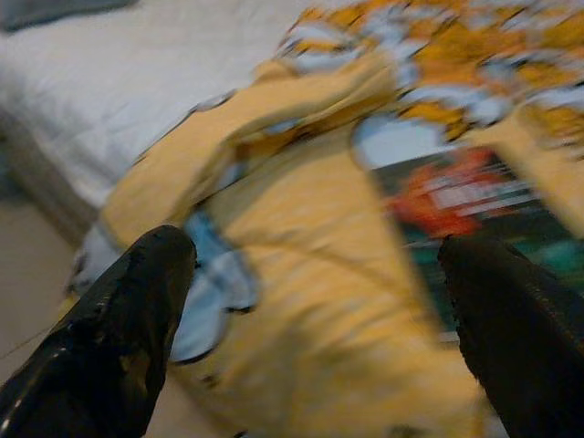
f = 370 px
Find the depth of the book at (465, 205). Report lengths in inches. about 12.7 in
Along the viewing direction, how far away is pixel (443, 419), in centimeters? about 22.4 cm
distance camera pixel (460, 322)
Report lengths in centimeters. about 9.3 cm
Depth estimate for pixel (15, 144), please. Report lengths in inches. about 35.8 in
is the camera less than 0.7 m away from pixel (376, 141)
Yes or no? yes
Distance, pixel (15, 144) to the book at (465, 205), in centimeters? about 103.6 cm
